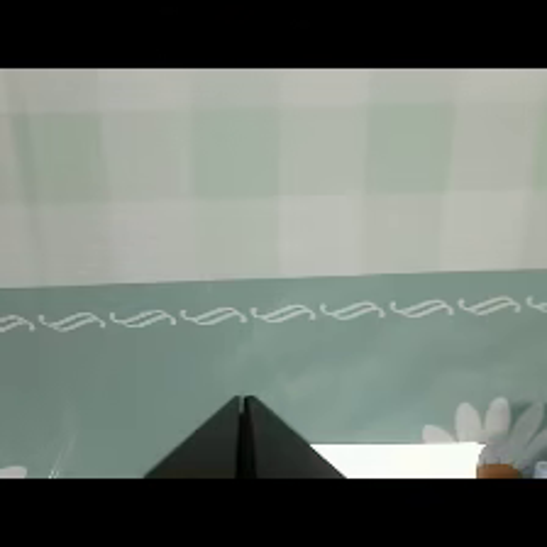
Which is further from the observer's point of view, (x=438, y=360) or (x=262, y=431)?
(x=438, y=360)

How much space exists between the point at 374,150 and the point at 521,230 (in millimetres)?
88

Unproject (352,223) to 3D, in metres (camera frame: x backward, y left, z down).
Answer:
(-0.282, -0.058, -0.041)

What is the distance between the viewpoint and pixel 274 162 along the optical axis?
0.273 meters

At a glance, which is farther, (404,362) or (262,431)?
(404,362)

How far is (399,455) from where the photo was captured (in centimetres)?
32.4

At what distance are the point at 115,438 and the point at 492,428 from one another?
0.216 m

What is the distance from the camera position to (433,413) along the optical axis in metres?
0.318

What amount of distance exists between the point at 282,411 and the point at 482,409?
0.115 m

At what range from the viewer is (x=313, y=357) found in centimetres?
30.5

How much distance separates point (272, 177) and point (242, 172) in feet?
0.047

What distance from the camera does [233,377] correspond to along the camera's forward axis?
12.10 inches

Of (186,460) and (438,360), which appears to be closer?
(186,460)

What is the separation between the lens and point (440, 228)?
11.20 inches

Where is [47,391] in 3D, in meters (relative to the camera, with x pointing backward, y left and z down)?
(-0.306, 0.104, 0.048)

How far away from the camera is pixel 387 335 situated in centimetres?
30.3

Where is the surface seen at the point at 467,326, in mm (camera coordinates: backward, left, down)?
(-303, -124, 12)

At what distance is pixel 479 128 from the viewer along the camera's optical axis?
10.57 inches

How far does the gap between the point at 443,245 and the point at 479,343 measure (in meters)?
0.061

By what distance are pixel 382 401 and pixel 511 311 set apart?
8.4cm

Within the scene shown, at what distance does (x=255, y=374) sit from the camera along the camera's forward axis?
0.307m
